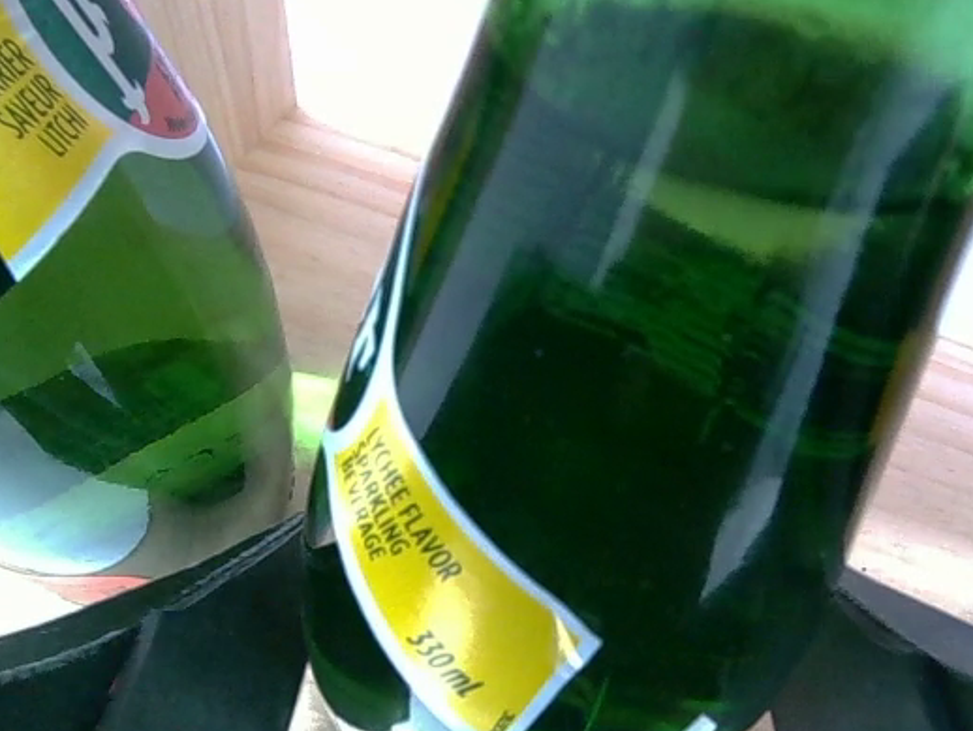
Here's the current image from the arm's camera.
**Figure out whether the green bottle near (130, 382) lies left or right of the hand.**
The green bottle near (130, 382) lies to the gripper's left.

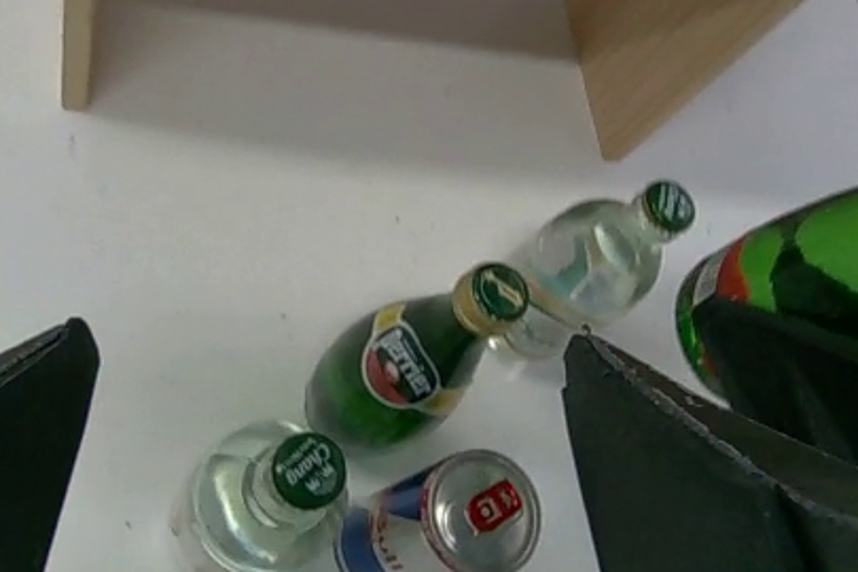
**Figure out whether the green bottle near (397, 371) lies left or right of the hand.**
The green bottle near (397, 371) lies to the gripper's right.

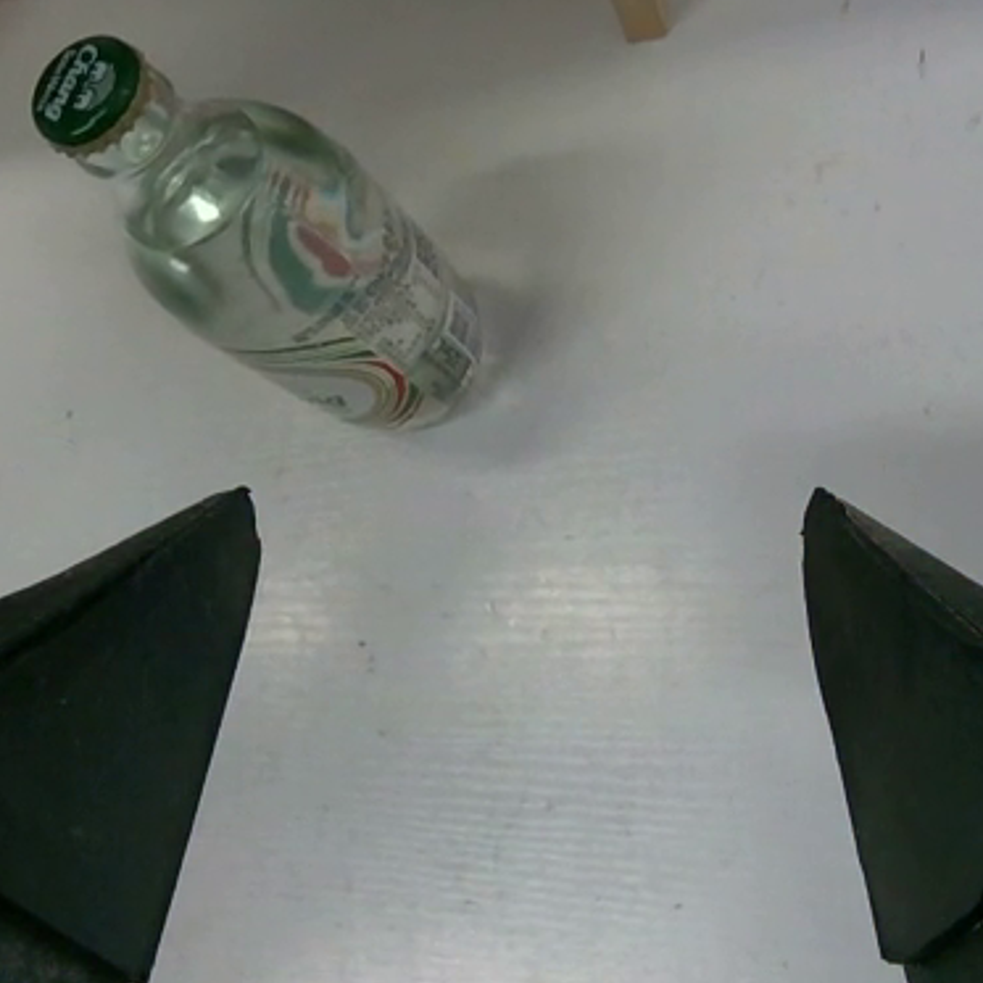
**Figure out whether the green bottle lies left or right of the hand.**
The green bottle lies to the gripper's left.

